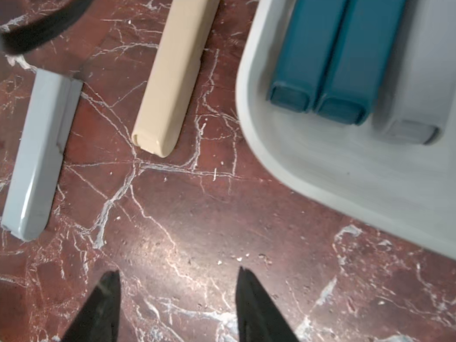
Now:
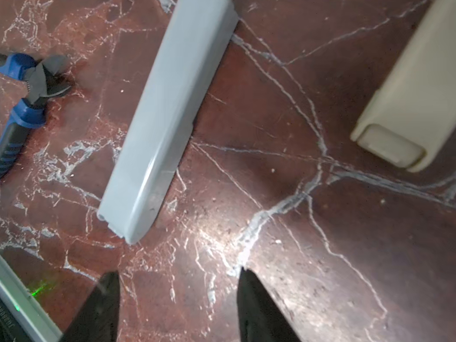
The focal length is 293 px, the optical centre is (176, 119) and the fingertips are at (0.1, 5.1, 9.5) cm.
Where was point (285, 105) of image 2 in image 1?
[113, 131]
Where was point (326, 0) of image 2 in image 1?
[126, 67]
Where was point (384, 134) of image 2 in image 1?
[142, 138]
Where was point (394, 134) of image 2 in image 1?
[145, 137]
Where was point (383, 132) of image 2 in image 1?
[141, 137]
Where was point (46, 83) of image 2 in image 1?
out of view
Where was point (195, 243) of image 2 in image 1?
[73, 233]
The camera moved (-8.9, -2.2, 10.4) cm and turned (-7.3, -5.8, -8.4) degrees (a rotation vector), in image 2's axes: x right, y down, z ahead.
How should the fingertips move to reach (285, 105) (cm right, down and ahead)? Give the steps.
In image 1: (113, 131)
Lens distortion: small
Corrected for the turn = (113, 131) rotated by (7.3, 5.8, 8.4) degrees = (145, 87)
Disparity in x = 145 − 285 = -140 px
Pixels from centre = 145 − 176 = -31 px
Depth = (focal length × move right − pixels from centre × move ahead) / disparity = (293 × (-8.9) − (-31) × 10.4) / (-140) = (-2607.7 − (-322.4)) / (-140) = -2285.3 / (-140) = 16.3 cm
Right of the camera = (x − centre x) × depth / focal length = (285 − 176) × 16.3 / 293 = 6.1 cm
Down from the camera = (y − centre y) × depth / focal length = (105 − 119) × 16.3 / 293 = -0.8 cm
Offset = (right, down, depth) − fingertips = (6.1, -0.8, 16.3) − (0.1, 5.1, 9.5) = (6.0, -5.9, 6.8) cm
If I closed now, would that point be between the fingertips? no
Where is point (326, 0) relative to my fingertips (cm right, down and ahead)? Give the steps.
In image 1: (126, 67)
Lens distortion: small
Corrected for the turn = (126, 67) rotated by (7.3, 5.8, 8.4) degrees = (166, 23)
Disparity in x = 166 − 326 = -160 px
Pixels from centre = 166 − 176 = -10 px
Depth = (focal length × move right − pixels from centre × move ahead) / disparity = (293 × (-8.9) − (-10) × 10.4) / (-160) = (-2607.7 − (-104)) / (-160) = -2503.7 / (-160) = 15.6 cm
Right of the camera ≈ 8.0 cm
Down from the camera ≈ -6.0 cm
Offset = (right, down, depth) − fingertips = (8.0, -6.0, 15.6) − (0.1, 5.1, 9.5) = (7.9, -11.1, 6.1) cm
If I closed now, would that point be between the fingertips? no
